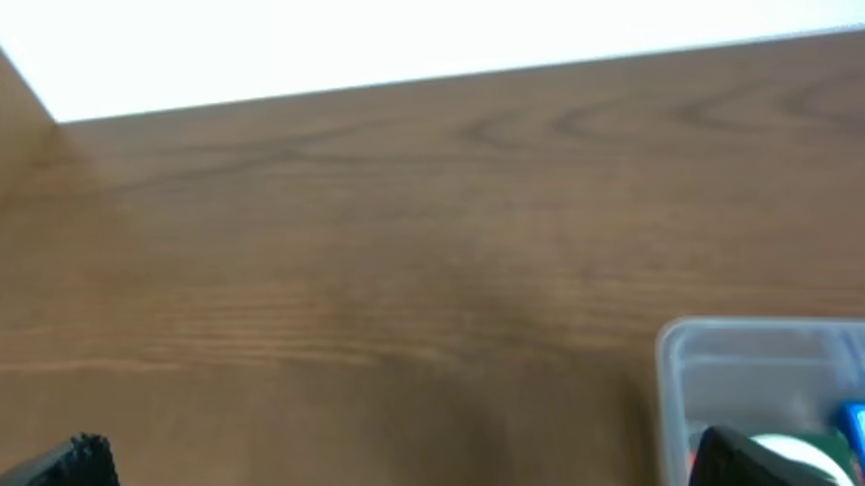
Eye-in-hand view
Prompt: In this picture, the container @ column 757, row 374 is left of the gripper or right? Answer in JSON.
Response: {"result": "right"}

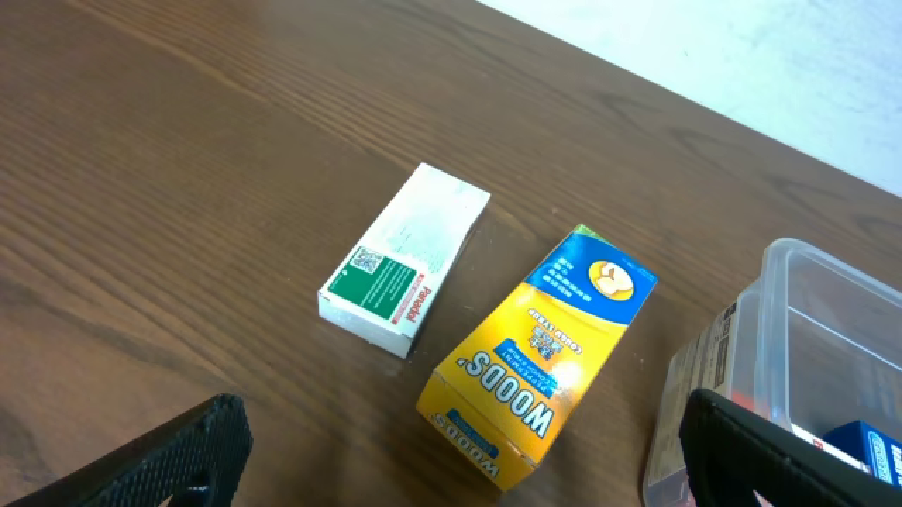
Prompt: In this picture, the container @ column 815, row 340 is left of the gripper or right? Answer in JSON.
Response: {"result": "right"}

